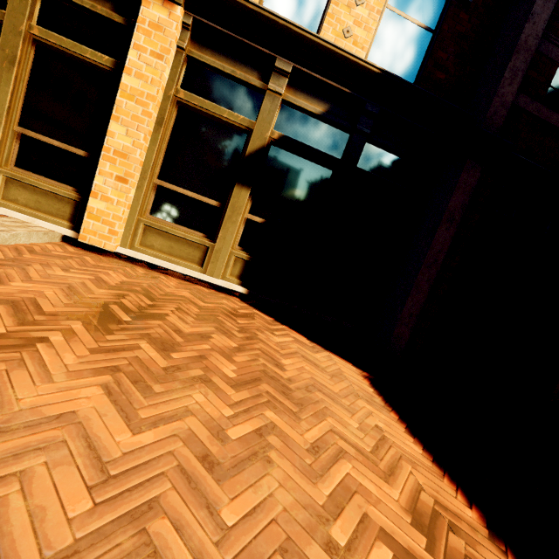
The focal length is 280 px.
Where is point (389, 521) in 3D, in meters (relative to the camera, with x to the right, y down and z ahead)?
(0.55, 1.21, 1.39)

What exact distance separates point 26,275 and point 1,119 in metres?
2.91

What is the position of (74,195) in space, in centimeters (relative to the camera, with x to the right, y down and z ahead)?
(-308, -127, 420)

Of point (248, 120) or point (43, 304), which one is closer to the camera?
point (43, 304)

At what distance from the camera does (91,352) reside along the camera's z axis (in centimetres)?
187

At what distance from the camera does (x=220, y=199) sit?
14.9 ft

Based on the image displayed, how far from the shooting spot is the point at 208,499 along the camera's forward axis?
3.88 feet

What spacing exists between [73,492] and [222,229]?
383cm

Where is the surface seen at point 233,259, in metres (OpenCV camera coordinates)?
(-0.77, -0.33, 4.68)

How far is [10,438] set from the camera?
113cm

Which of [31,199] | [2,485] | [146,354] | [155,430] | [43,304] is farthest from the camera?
[31,199]

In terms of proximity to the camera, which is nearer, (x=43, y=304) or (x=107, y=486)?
(x=107, y=486)

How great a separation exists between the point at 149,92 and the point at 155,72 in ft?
0.88

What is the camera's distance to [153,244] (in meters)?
4.50

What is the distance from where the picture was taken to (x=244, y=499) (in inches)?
48.6

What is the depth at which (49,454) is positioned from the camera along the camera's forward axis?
1126mm

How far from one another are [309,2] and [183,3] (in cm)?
194

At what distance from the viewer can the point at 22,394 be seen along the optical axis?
135 cm

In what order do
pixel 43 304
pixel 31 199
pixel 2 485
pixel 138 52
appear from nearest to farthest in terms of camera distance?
pixel 2 485 < pixel 43 304 < pixel 138 52 < pixel 31 199

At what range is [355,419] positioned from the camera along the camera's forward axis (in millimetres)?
2236

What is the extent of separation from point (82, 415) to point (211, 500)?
749mm

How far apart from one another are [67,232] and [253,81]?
3.60m
